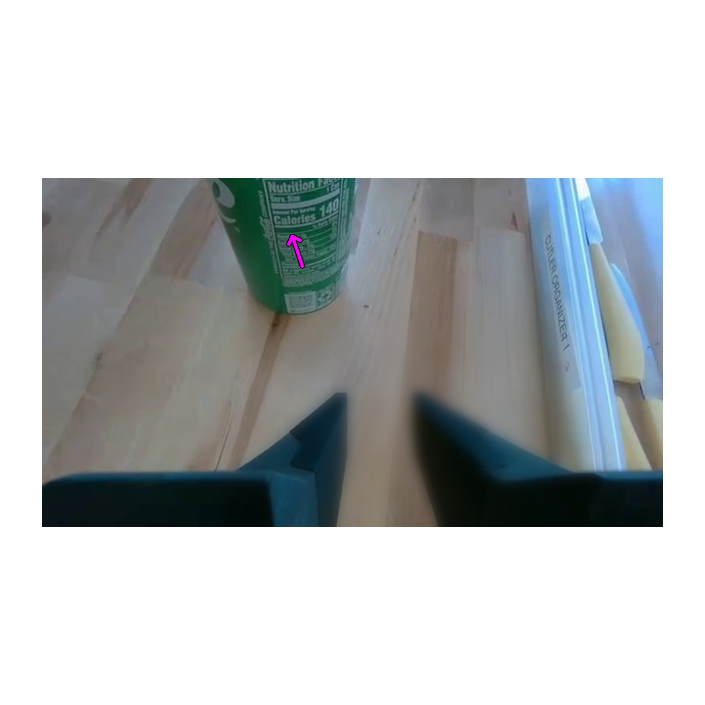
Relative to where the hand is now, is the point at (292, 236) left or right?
Left
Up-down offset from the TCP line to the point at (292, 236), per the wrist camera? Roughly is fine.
55 mm up
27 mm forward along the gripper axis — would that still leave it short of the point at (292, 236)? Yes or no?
Yes
